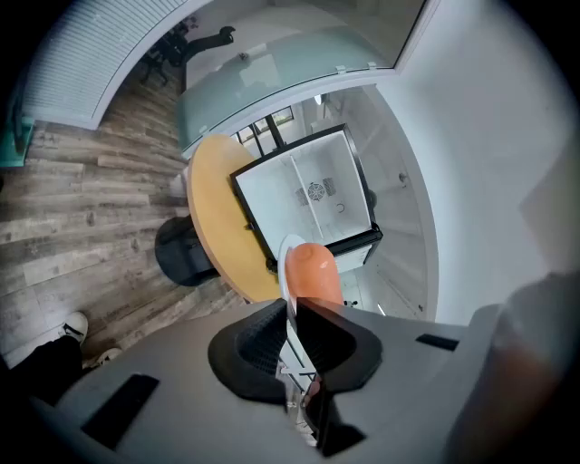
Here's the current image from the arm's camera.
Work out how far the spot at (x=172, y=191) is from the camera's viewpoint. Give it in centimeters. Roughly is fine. 92cm
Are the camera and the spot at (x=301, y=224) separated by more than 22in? yes
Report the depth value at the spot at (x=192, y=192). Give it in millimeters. 313mm
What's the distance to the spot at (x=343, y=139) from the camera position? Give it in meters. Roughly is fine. 0.41m
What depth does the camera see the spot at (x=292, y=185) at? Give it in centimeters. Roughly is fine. 66cm
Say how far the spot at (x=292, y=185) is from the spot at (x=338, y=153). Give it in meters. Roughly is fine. 0.26m
